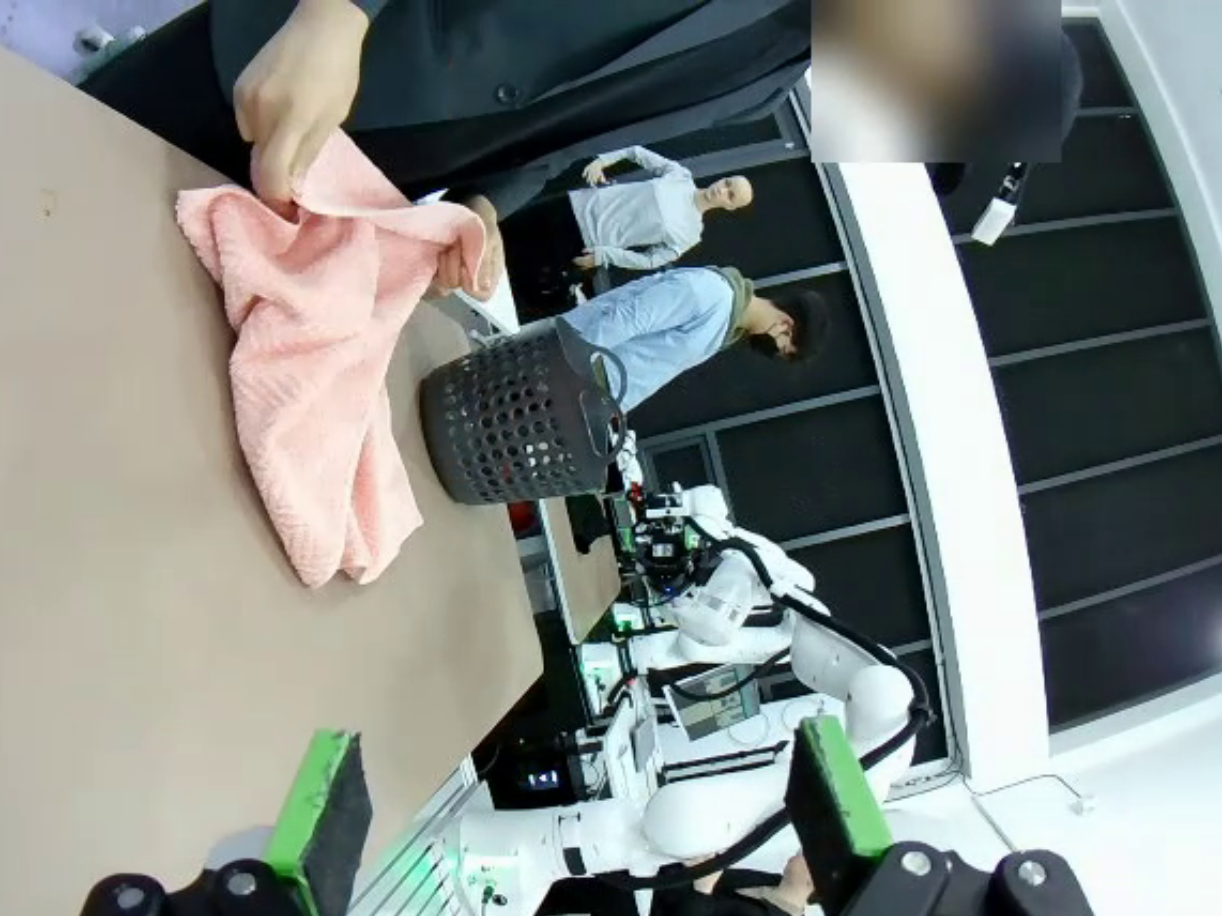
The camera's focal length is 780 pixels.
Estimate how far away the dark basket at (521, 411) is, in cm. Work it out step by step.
True span ≈ 20.5 cm
Edge pixels: (515, 337), (537, 498)
Span in pixels = √((537 - 515)² + (498 - 337)²) = 162 px
Depth = focal length · true span / span in pixels = 780 · 20.5 / 162 = 98.7 cm
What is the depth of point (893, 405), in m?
4.711
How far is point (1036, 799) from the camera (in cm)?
400.7
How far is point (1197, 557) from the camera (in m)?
4.156
